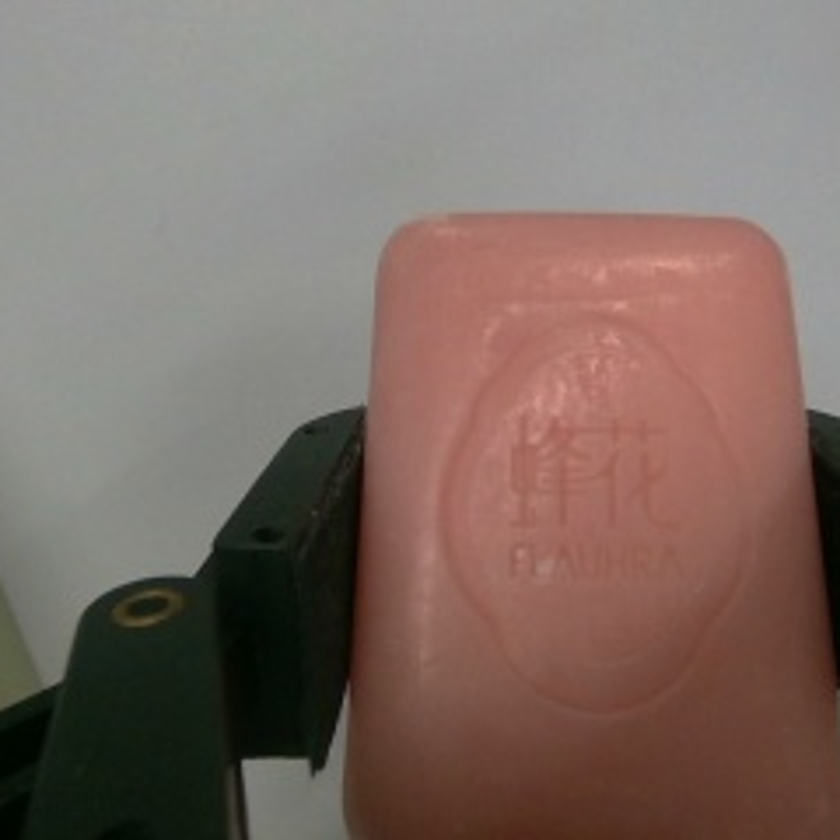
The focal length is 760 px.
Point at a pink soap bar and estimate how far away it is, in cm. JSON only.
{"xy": [593, 691], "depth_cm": 7.1}
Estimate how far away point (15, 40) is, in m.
0.216
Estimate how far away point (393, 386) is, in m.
0.080
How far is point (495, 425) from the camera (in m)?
0.077
